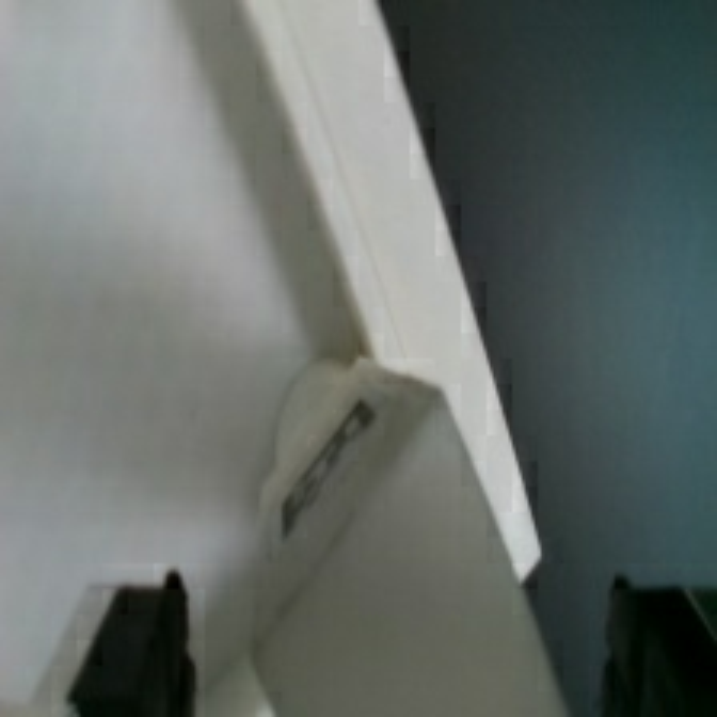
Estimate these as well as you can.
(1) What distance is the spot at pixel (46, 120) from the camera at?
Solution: 5.2 inches
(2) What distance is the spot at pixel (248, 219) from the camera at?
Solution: 5.8 inches
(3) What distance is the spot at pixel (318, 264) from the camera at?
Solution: 6.0 inches
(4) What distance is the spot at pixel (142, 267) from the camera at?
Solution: 5.6 inches
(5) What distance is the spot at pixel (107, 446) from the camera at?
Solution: 5.7 inches
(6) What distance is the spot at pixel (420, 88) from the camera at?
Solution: 6.2 inches
